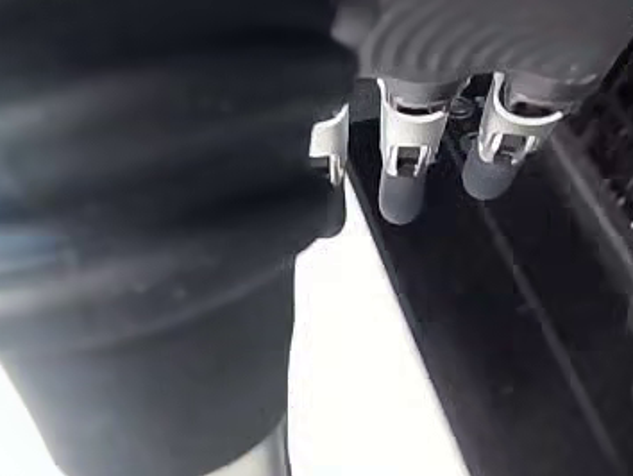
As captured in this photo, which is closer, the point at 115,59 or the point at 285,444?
the point at 115,59

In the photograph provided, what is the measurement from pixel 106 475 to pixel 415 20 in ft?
0.257

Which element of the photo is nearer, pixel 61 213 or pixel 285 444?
pixel 61 213

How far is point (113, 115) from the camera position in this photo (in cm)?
4.8

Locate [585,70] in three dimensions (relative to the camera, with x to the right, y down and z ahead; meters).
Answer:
(0.051, -0.031, 0.111)

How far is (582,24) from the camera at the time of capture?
97 millimetres

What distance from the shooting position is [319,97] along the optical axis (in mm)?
63

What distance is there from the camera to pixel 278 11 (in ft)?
0.184

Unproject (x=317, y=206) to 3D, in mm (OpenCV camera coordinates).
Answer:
(0, -4, 67)

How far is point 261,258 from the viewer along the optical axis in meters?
0.061

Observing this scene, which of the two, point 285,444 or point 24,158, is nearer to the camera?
point 24,158

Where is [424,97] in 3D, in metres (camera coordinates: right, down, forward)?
(0.030, -0.039, 0.160)

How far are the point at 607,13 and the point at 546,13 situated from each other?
0.011 metres

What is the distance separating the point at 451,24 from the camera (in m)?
0.090

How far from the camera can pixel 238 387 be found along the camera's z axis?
0.063 metres

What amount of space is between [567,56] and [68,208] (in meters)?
0.092

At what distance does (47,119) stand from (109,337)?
0.022m

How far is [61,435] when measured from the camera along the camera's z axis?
0.062m

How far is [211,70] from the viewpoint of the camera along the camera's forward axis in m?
0.052

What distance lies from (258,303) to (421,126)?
122 mm
